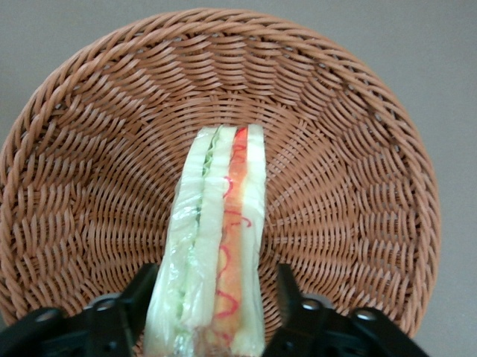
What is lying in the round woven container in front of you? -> A sandwich in clear wrapping is lying in the wicker basket.
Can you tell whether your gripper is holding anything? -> The packaged food is between my open-looking fingers, but I can't tell for sure whether they are touching it.
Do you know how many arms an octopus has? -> Eight arms
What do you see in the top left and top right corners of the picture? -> There is a plain grey surface in both top corners.
fingertips to the basket at (89, 149), forward component along the approach axis only, in centimeters? -> 6.1
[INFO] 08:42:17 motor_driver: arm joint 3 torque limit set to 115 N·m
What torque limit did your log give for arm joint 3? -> The torque limit for arm joint 3 was set to 115 N·m.
